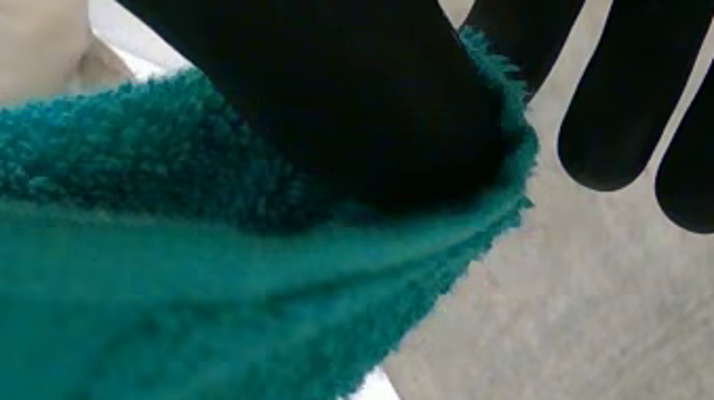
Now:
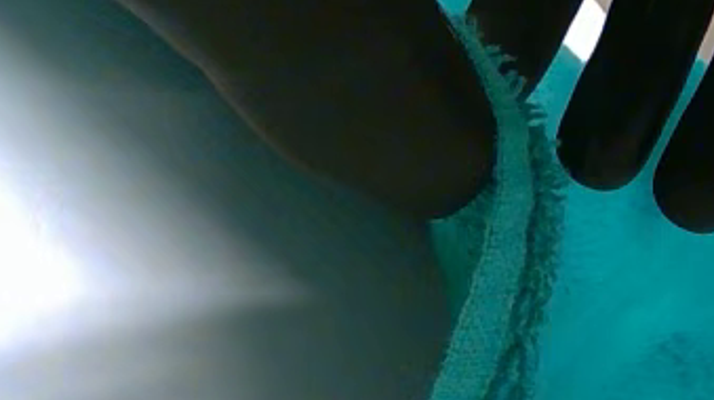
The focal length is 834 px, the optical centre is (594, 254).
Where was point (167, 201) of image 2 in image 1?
out of view
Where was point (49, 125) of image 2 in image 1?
out of view
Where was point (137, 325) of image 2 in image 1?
out of view
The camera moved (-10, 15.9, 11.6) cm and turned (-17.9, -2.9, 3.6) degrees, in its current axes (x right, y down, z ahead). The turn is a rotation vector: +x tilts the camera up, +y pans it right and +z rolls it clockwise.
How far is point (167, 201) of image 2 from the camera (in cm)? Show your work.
In image 1: out of view, so can't triangulate
Estimated depth ≈ 20.0 cm
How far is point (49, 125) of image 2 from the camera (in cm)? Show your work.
In image 1: out of view, so can't triangulate
Estimated depth ≈ 18.9 cm
